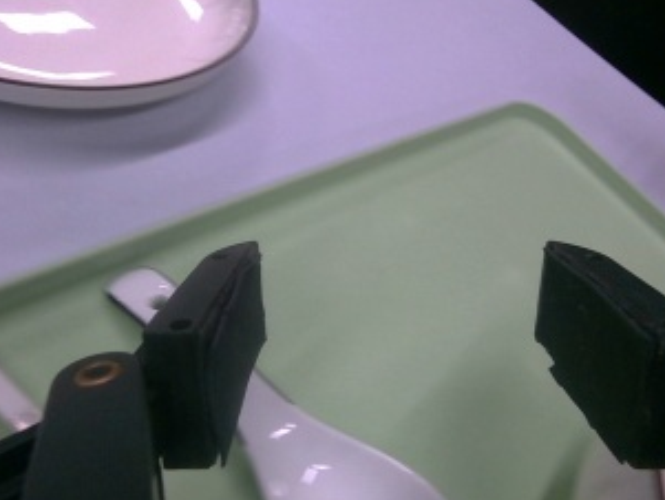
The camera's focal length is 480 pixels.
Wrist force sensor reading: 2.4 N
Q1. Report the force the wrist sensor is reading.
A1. The wrist force sensor reads 2.4 N.

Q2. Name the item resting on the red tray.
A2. The tray is green; a white spoon is on it.

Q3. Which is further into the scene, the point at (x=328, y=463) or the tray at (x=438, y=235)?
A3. The tray sits farther back.

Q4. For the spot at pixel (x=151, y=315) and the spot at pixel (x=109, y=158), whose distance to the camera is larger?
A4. Farther: the spot at pixel (x=109, y=158)

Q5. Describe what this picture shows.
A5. A robot gripper's two dark jaws are over a green tray holding a white spoon, with a pale, dark-rimmed dish nearby on a light tabletop.

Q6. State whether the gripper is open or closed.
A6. It is open.

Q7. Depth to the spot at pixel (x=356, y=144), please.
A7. 25.3 cm from the camera.

